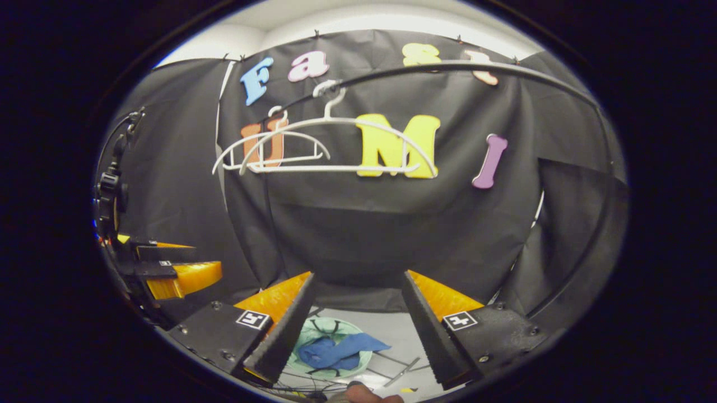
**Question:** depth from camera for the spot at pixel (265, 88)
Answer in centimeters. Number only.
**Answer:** 59.6

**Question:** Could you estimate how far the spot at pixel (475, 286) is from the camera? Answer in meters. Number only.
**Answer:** 0.830

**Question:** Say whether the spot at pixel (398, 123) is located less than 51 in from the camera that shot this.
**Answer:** yes

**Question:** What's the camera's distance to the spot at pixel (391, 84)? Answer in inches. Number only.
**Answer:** 22.5

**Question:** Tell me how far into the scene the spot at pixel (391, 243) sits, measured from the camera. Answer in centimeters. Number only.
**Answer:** 85.4

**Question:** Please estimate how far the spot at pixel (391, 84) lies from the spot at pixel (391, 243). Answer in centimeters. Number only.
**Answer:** 82.7

